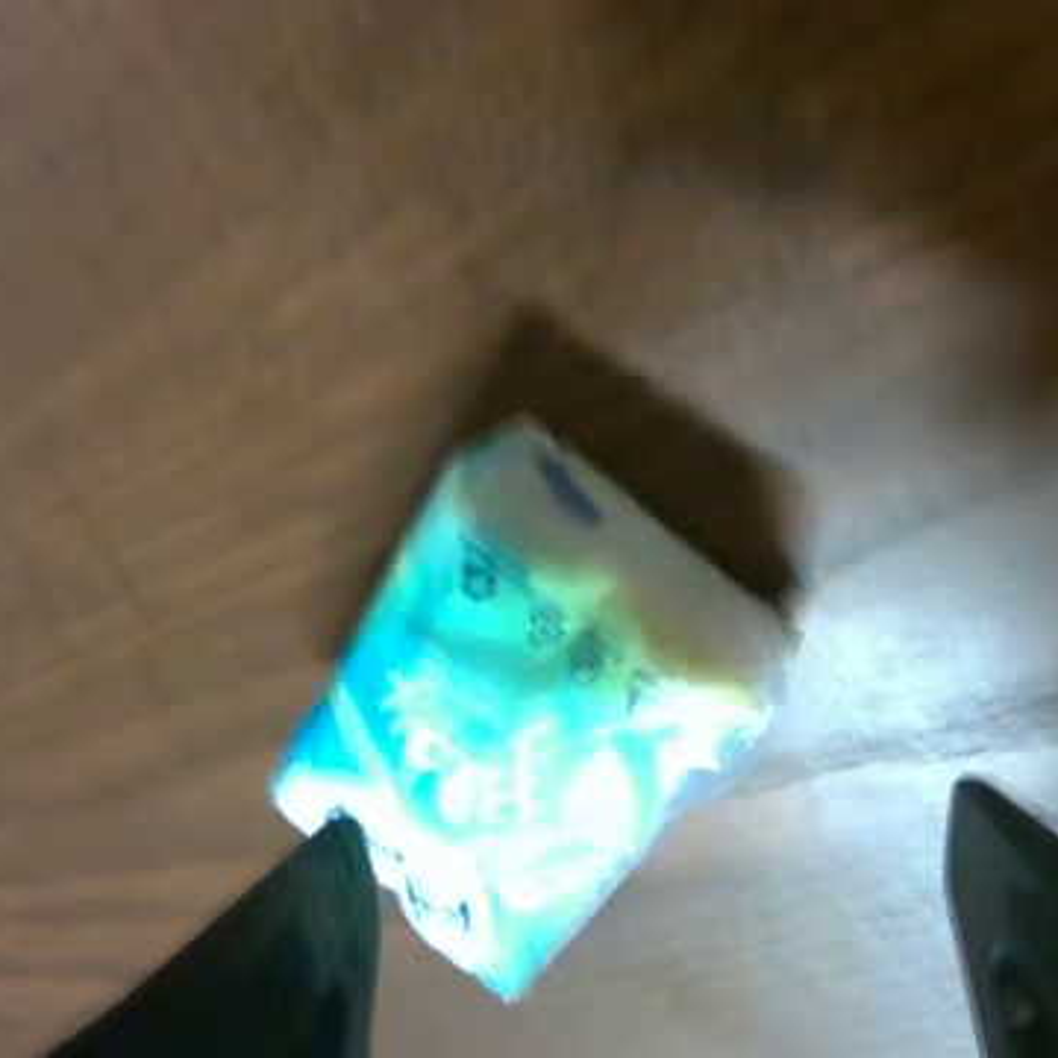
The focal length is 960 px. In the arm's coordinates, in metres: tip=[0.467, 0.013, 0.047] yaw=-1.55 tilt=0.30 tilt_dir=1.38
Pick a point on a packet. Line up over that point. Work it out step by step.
Packet: pixel (539, 706)
Where the gripper would land: (694, 731)
Gap right in the picture ≈ -0.019 m
Gap up in the picture ≈ 0.002 m
Picture right, in the arm's axes = (cos(yaw), sin(yaw)) = (cos(-1.55), sin(-1.55)) = (0.021, -1.000)
Picture up, in the arm's axes = (-sin(yaw), cos(yaw)) = (1.000, 0.021)
Move = gap right * picture right + gap up * picture up = -0.019 * (0.021, -1.000) + 0.002 * (1.000, 0.021) = (0.002, 0.019) m
Goal = tip + move = (0.467, 0.013) + (0.002, 0.019) = (0.469, 0.032) m
Length of the move = sqrt(0.002^2 + 0.019^2) = 0.019 m
Lined up before the move (within 0.02 m)? 0.019 < 0.02, so yes
